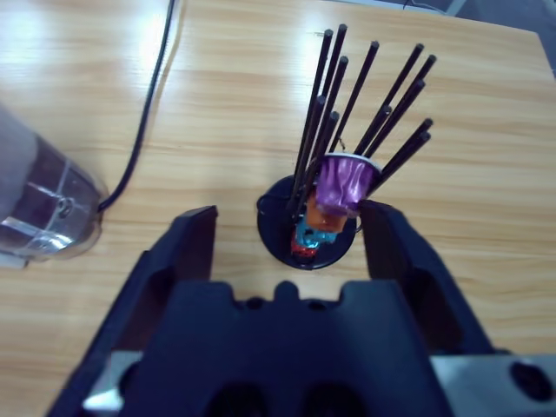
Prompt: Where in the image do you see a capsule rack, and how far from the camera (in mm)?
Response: (275, 221), 279 mm

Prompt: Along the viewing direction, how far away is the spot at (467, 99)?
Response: 357 mm

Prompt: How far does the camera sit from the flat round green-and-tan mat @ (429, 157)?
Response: not in frame

